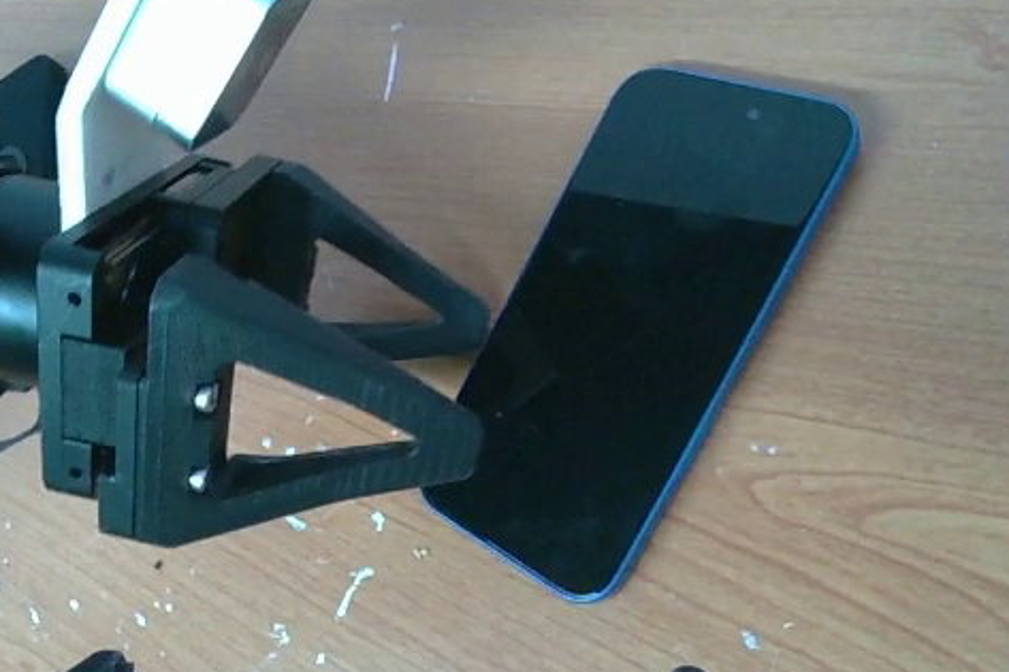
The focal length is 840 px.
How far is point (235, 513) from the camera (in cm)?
19.4
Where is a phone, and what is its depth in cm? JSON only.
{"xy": [702, 186], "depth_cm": 23.0}
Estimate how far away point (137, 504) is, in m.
0.19
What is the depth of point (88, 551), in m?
0.34
